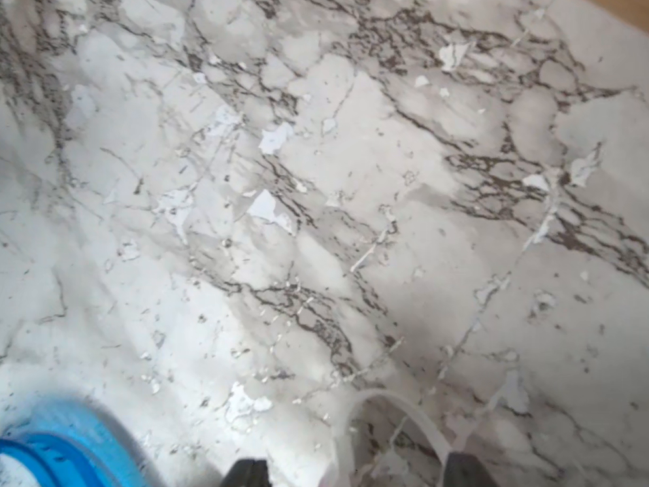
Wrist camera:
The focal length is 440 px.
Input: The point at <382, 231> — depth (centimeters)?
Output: Depth: 14.1 centimeters.
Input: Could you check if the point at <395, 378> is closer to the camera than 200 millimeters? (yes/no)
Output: Yes
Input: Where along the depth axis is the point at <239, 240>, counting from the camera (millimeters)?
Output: Depth: 152 millimeters.
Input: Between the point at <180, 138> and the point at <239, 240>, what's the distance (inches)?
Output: The distance is about 1.7 inches.
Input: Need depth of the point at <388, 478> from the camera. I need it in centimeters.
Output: Estimated at 12.9 centimeters.
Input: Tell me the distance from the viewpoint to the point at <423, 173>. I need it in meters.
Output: About 0.142 meters.
